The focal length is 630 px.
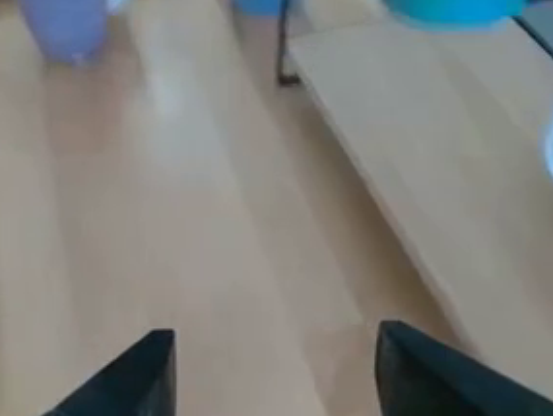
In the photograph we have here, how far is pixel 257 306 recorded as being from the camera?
0.42 m

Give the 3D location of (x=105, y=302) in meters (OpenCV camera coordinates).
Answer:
(-0.116, 0.064, 0.417)

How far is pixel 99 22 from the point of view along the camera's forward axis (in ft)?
1.88

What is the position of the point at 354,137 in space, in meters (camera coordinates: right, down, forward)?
(0.054, -0.050, 0.470)

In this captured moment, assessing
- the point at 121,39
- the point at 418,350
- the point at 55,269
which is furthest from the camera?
the point at 121,39

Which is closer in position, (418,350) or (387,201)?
(418,350)

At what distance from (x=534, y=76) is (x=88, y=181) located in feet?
1.18

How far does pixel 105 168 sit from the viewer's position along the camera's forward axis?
1.637 feet

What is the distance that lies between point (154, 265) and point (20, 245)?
101mm

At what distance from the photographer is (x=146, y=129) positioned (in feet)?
1.74

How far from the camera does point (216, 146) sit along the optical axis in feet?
1.71

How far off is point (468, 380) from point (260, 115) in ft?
1.57

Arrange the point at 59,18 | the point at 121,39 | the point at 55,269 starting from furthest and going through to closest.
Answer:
the point at 121,39 > the point at 59,18 > the point at 55,269

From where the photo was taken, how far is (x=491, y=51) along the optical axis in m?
0.54

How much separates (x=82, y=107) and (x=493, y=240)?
0.35 m

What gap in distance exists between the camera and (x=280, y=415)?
14.71 inches

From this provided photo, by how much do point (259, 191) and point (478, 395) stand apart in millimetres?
417

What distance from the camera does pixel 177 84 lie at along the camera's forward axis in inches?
22.48

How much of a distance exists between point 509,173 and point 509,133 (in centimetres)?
4.1

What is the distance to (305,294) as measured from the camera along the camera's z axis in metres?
0.43

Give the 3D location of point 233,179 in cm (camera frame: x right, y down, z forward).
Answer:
(-3.5, -2.1, 49.8)

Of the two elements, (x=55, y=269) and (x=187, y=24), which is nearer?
(x=55, y=269)

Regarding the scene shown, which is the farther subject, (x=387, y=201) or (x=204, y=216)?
(x=204, y=216)
